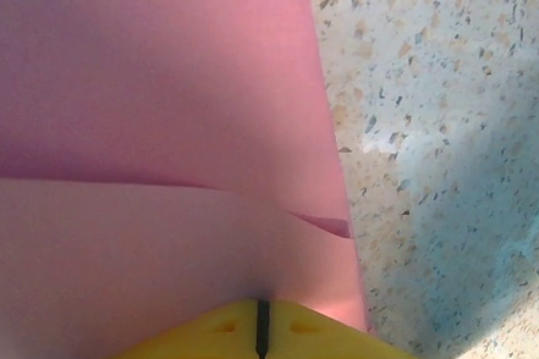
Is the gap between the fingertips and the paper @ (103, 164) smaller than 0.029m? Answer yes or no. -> no
